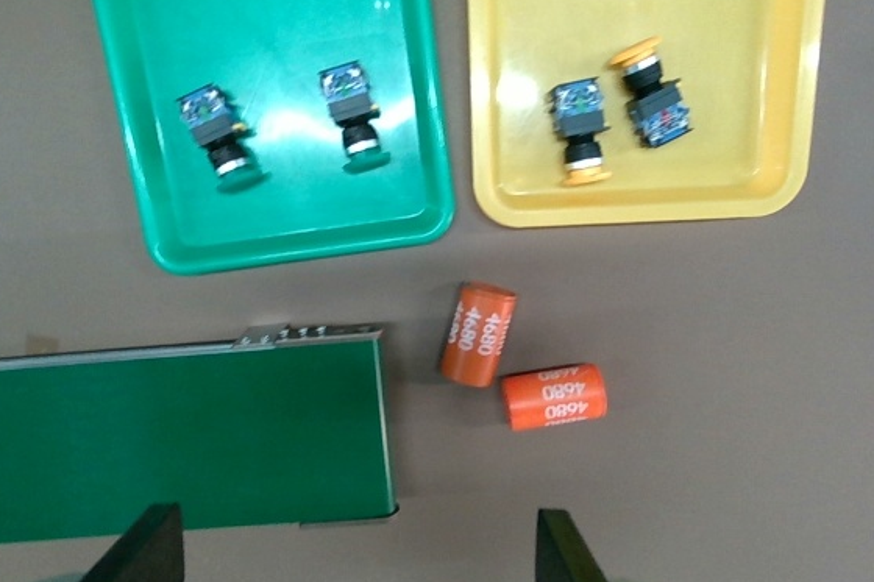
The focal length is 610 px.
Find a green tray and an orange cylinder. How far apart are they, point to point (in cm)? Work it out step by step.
Green tray: pixel (247, 11), depth ~ 47.8 cm
Orange cylinder: pixel (486, 308), depth ~ 49.5 cm
Gap in the image plane ~ 30.4 cm
Depth gap = 49.5 - 47.8 = 1.7 cm
Total distance = sqrt(gap in the image plane**2 + depth gap**2) = sqrt(30.4**2 + 1.7**2) = 30.4 cm
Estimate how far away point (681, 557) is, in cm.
57.8
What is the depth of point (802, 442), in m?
0.552
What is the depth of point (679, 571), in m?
0.582
